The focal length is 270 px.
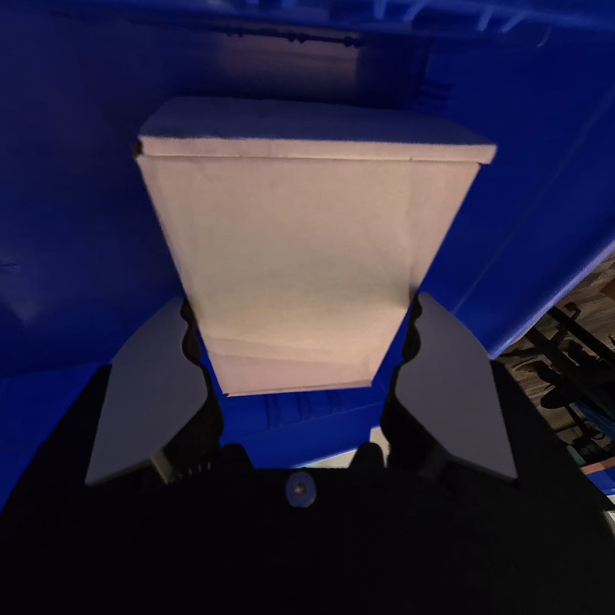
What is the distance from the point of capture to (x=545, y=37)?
2.99 inches

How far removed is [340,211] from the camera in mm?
91

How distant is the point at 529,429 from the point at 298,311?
3.40 inches

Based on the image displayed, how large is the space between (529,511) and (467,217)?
0.342 feet

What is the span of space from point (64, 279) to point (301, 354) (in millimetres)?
137

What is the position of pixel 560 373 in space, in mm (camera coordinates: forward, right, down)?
(1914, 1797, 463)

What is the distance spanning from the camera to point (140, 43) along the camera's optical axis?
9.1 cm

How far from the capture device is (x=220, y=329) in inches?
4.99

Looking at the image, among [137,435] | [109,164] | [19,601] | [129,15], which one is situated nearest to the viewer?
[19,601]

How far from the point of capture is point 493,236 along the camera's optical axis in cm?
10.7

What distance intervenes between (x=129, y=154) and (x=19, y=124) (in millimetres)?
35

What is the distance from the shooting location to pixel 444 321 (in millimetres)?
102

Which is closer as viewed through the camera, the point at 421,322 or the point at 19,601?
the point at 19,601

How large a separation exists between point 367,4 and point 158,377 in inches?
3.92

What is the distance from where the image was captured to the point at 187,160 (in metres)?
0.073

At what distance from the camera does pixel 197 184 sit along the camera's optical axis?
0.079m

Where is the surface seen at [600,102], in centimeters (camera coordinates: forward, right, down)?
(7.2, 8.0, -5.6)

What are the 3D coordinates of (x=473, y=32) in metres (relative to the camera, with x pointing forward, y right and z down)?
(0.065, 0.041, -0.068)

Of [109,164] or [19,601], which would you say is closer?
[19,601]

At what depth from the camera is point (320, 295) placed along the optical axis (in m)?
0.118

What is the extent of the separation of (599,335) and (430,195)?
4.240m

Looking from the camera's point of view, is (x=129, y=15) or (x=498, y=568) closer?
(x=498, y=568)

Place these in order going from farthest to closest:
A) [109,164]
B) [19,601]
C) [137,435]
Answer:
[109,164] > [137,435] > [19,601]
